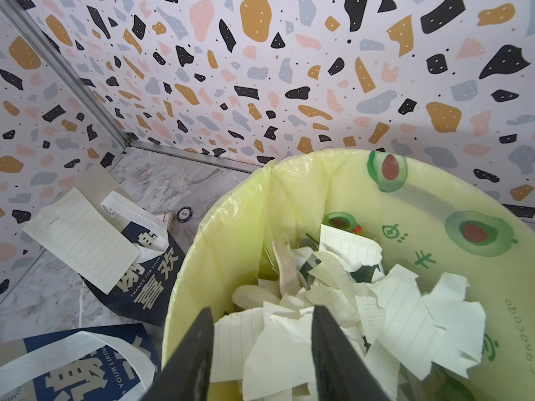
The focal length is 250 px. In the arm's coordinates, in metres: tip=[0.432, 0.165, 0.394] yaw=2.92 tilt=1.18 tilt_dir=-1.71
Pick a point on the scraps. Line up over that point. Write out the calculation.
Scraps: at (408, 304)
Spot straight below the gripper: (298, 364)
Offset right in the image: about 0.103 m
Offset up in the image: about 0.044 m
Image right, in the arm's axes = (cos(yaw), sin(yaw)) = (cos(2.92), sin(2.92)) = (-0.976, 0.220)
Image up, in the arm's axes = (-sin(yaw), cos(yaw)) = (-0.220, -0.976)
Move = offset right * image right + offset up * image up = 0.103 * (-0.976, 0.220) + 0.044 * (-0.220, -0.976) = (-0.110, -0.020) m
New position = tip + move = (0.432, 0.165) + (-0.110, -0.020) = (0.322, 0.145) m
Length of the move = sqrt((-0.110)^2 + (-0.020)^2) = 0.112 m
Already lined up (within 0.02 m)? 0.112 >= 0.02, so no
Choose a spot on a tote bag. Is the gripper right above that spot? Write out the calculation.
Tote bag: at (145, 288)
Spot straight below the gripper: (298, 364)
Offset right in the image: about -0.256 m
Offset up in the image: about 0.112 m
Image right, in the arm's axes = (cos(yaw), sin(yaw)) = (cos(2.92), sin(2.92)) = (-0.976, 0.220)
Image up, in the arm's axes = (-sin(yaw), cos(yaw)) = (-0.220, -0.976)
Move = offset right * image right + offset up * image up = -0.256 * (-0.976, 0.220) + 0.112 * (-0.220, -0.976) = (0.225, -0.166) m
New position = tip + move = (0.432, 0.165) + (0.225, -0.166) = (0.657, -0.001) m
Length of the move = sqrt(0.225^2 + (-0.166)^2) = 0.280 m
Lined up (within 0.02 m)? 0.280 >= 0.02, so no
